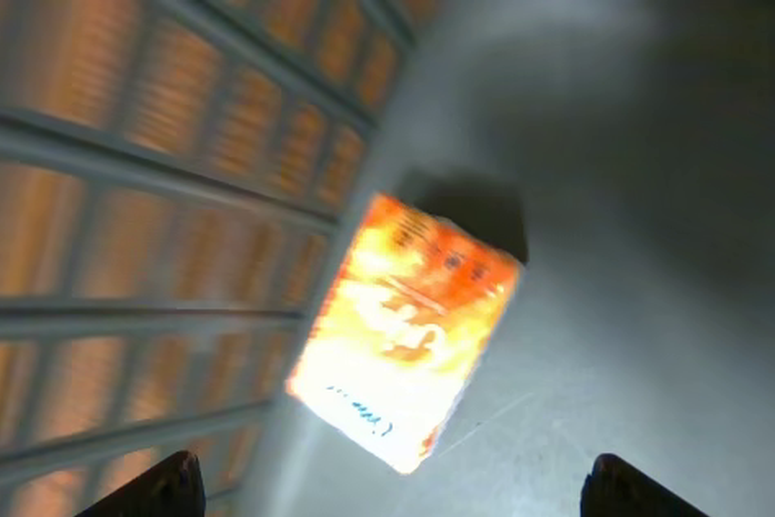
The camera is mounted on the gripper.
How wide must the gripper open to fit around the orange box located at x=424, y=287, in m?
0.049 metres

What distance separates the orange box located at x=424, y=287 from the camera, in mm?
153 millimetres

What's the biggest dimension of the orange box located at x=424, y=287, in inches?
2.8 inches

